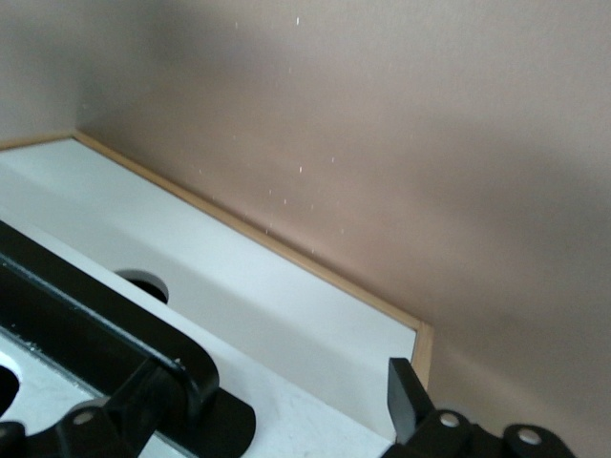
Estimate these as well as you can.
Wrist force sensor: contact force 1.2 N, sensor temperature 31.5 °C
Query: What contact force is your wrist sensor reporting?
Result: 1.2 N
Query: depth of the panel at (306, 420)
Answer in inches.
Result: 6.6 in.
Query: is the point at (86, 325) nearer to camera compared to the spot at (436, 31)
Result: Yes.
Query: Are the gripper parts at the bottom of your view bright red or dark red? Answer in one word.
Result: Black
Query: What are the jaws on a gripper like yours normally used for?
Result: Grasping and holding objects
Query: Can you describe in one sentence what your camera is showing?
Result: A tilted close-up of a pale board with wood-coloured edging beside a plain brownish-beige surface, with parts of my gripper in the foreground.
